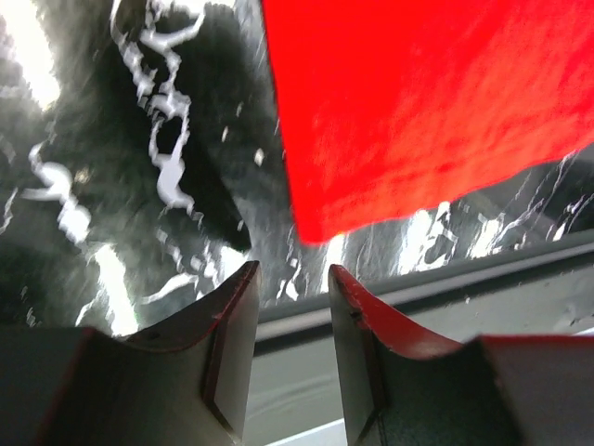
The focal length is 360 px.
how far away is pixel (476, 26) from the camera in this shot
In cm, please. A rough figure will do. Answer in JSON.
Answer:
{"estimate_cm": 12}
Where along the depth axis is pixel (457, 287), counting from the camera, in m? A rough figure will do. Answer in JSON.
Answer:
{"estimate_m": 0.24}
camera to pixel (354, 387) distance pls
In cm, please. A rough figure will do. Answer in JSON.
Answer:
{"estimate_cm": 9}
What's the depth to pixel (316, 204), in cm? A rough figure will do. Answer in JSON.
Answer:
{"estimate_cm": 15}
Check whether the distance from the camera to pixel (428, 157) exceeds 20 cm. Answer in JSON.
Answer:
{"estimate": false}
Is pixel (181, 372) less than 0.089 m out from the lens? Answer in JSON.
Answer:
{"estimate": true}
